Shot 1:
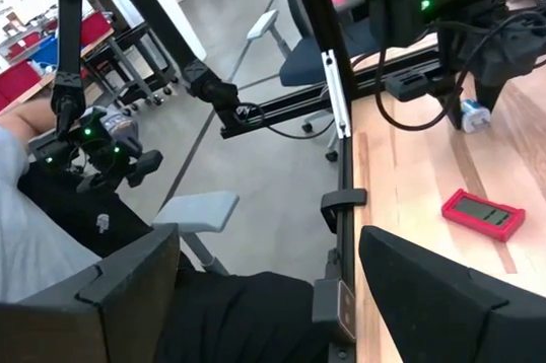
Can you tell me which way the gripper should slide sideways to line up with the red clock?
right
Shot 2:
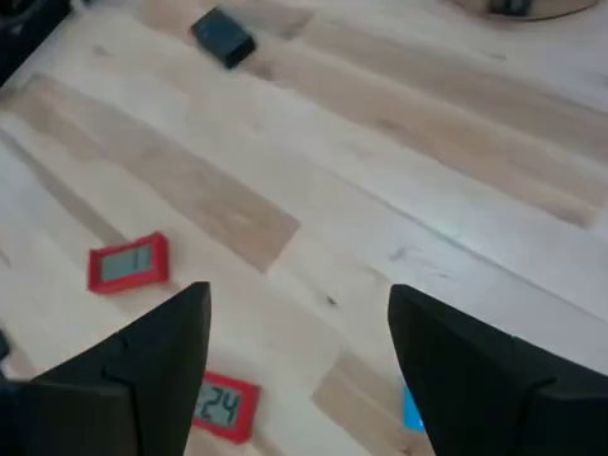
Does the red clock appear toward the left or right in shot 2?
left
